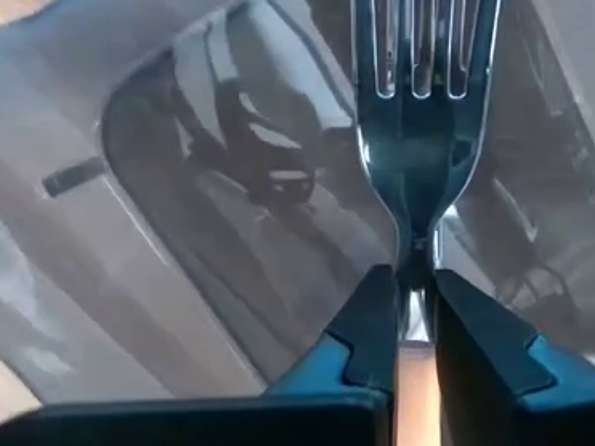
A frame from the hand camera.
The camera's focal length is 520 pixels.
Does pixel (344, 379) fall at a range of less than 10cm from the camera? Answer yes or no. yes
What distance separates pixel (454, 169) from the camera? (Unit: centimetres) 10.4cm
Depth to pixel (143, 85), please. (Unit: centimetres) 14.4cm
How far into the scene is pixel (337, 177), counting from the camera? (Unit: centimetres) 14.2cm
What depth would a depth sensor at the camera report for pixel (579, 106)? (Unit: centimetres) 12.3cm
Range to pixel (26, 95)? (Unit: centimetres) 15.2cm
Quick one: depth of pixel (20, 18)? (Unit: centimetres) 14.4cm
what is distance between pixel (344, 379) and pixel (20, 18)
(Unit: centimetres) 13.3cm
